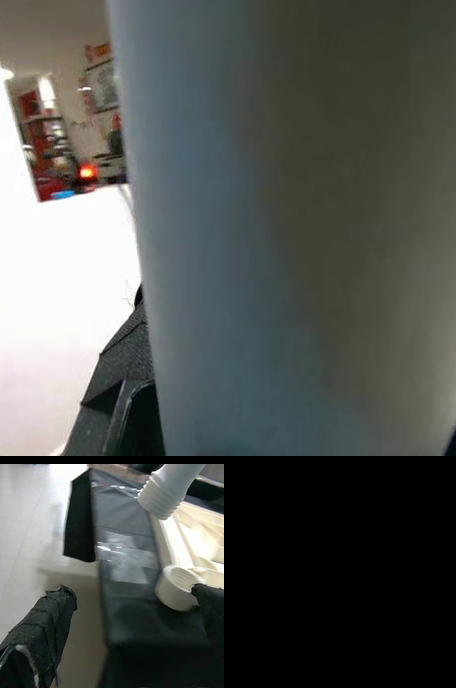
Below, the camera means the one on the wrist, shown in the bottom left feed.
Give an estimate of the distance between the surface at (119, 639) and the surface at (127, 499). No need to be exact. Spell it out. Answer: forty-eight centimetres
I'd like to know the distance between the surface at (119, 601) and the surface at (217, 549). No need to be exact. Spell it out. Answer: twenty-seven centimetres
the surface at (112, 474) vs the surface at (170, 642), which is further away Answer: the surface at (112, 474)
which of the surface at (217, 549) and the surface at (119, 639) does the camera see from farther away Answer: the surface at (217, 549)
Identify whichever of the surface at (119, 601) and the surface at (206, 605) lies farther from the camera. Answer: the surface at (119, 601)
